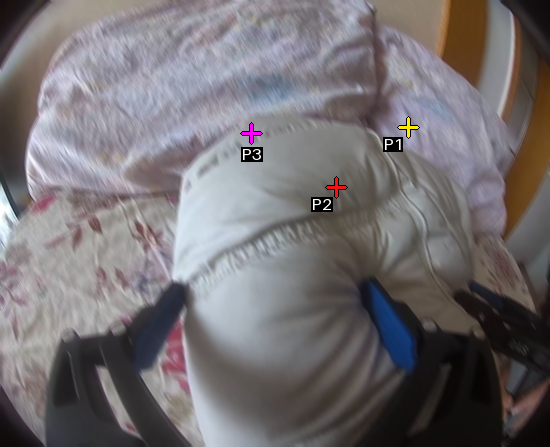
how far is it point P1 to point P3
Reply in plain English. I'd say 26.2 cm.
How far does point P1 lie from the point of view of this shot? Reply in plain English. About 24.6 cm from the camera.
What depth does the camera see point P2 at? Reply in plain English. About 10.9 cm from the camera.
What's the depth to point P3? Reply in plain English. 12.9 cm or so.
